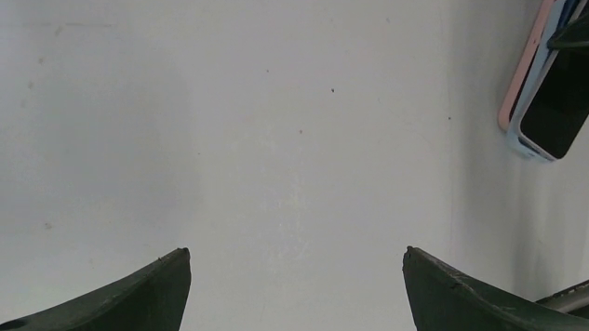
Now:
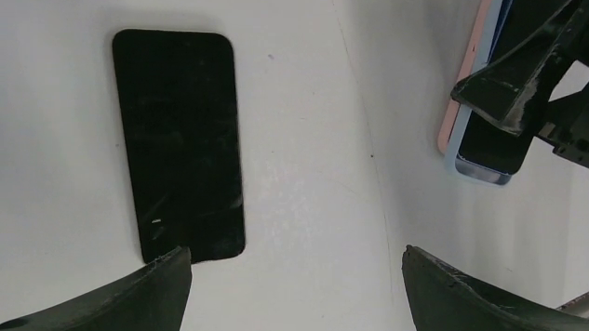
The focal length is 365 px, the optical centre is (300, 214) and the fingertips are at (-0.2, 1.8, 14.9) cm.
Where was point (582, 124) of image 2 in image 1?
out of view
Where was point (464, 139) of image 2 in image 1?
[526, 116]
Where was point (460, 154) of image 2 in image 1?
[521, 129]
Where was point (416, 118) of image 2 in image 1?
[485, 95]
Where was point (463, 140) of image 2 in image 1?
[525, 117]
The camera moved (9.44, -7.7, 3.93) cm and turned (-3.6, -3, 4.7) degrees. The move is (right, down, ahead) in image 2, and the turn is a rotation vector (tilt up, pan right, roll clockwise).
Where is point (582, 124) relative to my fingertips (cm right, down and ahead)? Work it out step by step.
Match in image 1: out of view, so can't triangulate
Depth ≈ 21.7 cm
Right of the camera ≈ 17.0 cm
Down from the camera ≈ -5.4 cm
Offset = (right, down, depth) - fingertips = (17.0, -5.4, 21.7) - (-0.2, 1.8, 14.9) = (17.2, -7.2, 6.8) cm
Is that point where the fingertips would close? no
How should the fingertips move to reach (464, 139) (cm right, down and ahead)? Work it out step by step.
Match in image 1: (526, 116)
Lens distortion: small
Without the rotation = (526, 116) rotated by (3.6, 3, -4.7) degrees = (548, 67)
Parallax in x = 548 - 464 = 84 px
Pixels from centre = 548 - 300 = 248 px
Depth = (focal length · move right - pixels from centre · move ahead) / parallax = (365 · 9.44 - 248 · 3.93) / 84 = (3445.6 - 974.64) / 84 = 2470.96 / 84 = 29.4 cm
Right of the camera = (x - centre x) · depth / focal length = (464 - 300) · 29.4 / 365 = 13.2 cm
Down from the camera = (y - centre y) · depth / focal length = (139 - 214) · 29.4 / 365 = -6.0 cm
Offset = (right, down, depth) - fingertips = (13.2, -6.0, 29.4) - (-0.2, 1.8, 14.9) = (13.4, -7.8, 14.5) cm
Is that point where the fingertips would close? no
